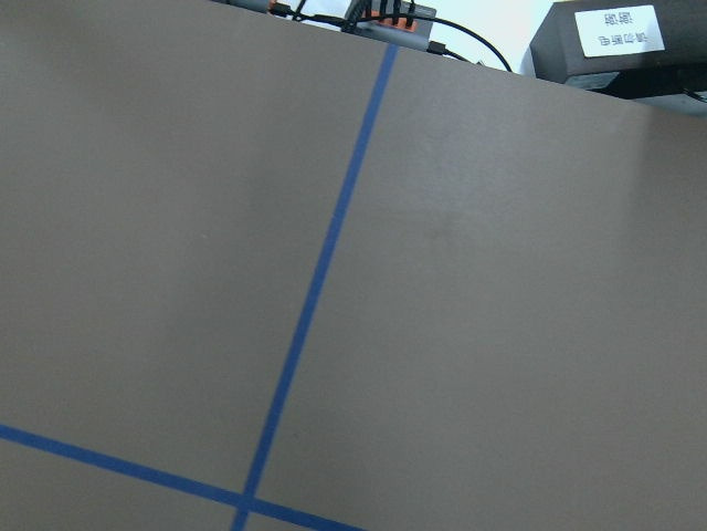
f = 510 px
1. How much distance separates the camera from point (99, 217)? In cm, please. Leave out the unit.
42.3
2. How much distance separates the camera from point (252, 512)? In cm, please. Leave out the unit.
38.5
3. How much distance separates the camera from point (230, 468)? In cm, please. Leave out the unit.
39.0
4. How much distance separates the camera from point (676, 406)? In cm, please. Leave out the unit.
40.1
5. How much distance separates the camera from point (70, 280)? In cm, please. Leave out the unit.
41.3
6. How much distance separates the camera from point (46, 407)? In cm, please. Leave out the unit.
39.6
